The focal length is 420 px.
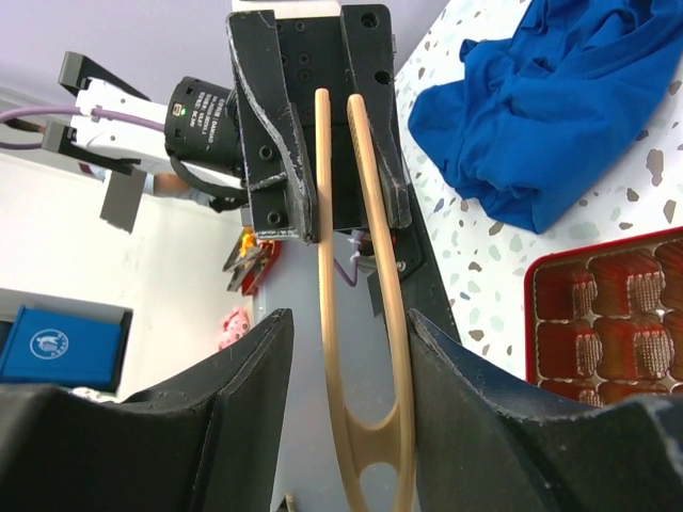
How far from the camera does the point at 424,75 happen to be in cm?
63.0

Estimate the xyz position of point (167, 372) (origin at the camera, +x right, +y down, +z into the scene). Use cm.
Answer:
(-100.9, 60.8, 230.1)

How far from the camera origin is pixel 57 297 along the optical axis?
7.215 feet

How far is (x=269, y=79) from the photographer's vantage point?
0.564 ft

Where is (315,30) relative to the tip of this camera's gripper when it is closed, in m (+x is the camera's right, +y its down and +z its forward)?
(-0.015, -0.126, 0.045)

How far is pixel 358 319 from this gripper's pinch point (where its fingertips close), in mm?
486

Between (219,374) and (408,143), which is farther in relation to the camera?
(408,143)

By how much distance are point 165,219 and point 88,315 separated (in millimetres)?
750

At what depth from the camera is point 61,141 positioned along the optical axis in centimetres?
38.1

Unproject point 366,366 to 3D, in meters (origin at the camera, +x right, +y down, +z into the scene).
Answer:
(0.023, 0.144, 0.584)

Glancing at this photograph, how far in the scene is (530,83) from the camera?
35.6cm

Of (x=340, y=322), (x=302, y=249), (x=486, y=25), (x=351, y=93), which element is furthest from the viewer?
(x=302, y=249)

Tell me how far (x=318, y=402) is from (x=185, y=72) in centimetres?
58.3

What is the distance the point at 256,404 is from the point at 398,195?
72mm

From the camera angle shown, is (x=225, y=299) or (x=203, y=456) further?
(x=225, y=299)

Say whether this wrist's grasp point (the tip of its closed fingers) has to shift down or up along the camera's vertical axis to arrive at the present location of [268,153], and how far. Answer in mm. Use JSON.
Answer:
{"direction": "up", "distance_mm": 67}

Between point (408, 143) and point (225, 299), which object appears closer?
point (408, 143)

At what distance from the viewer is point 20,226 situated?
2271 mm

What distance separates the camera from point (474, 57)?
1.482ft

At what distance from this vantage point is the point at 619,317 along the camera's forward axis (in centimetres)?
28.1

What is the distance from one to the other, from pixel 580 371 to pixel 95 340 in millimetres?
2455

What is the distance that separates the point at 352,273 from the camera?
66.9 cm

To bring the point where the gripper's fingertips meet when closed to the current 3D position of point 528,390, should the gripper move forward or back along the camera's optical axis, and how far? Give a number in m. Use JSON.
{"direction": "back", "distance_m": 0.071}

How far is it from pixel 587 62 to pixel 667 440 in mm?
388

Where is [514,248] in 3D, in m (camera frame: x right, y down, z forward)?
(0.165, -0.015, 0.420)

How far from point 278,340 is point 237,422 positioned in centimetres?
4.1

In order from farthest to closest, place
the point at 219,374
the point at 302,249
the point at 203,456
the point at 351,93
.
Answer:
the point at 302,249 > the point at 351,93 > the point at 219,374 > the point at 203,456
